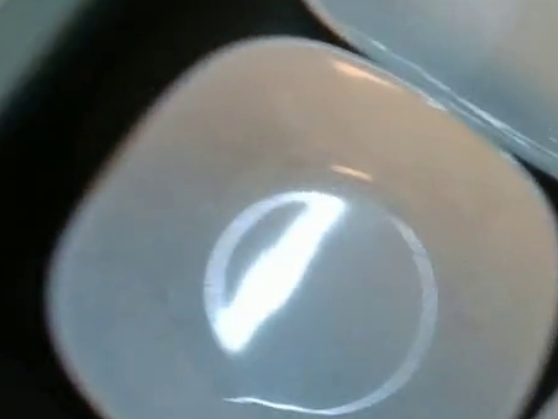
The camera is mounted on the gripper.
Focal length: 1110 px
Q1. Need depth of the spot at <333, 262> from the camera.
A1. 32.7 centimetres.

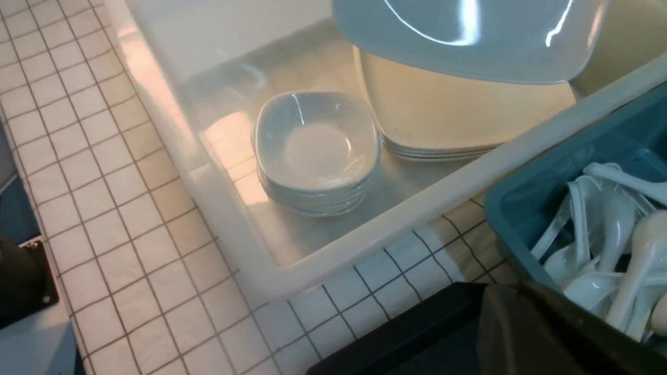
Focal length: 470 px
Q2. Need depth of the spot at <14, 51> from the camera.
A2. 65.6 centimetres.

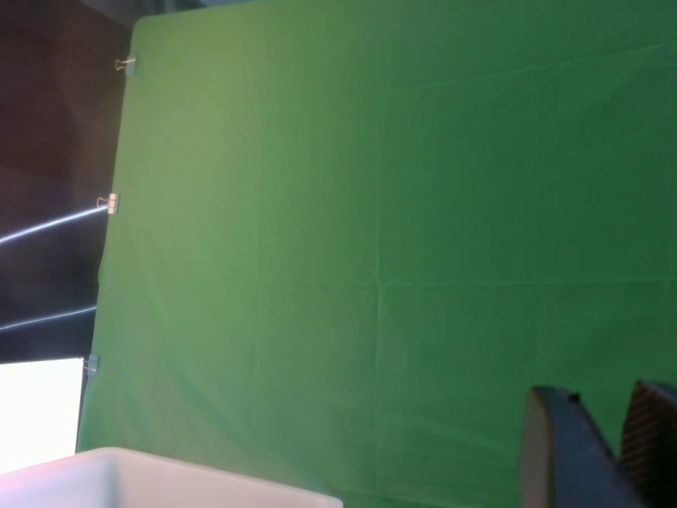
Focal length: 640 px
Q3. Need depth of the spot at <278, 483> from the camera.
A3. 82.0 centimetres.

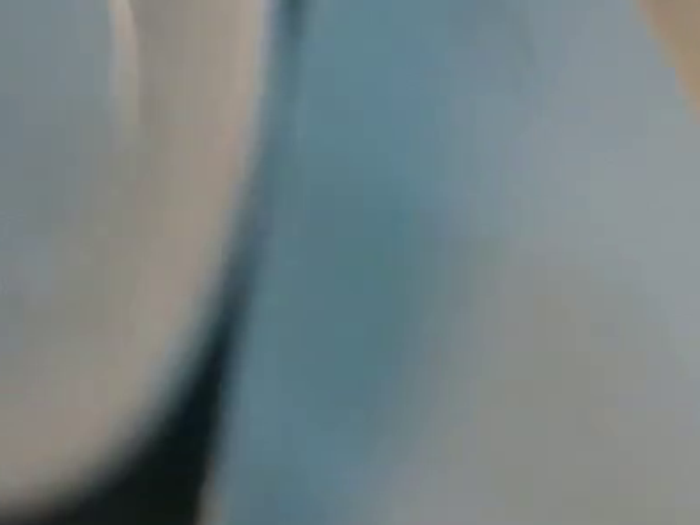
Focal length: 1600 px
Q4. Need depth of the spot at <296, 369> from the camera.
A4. 25.3 centimetres.

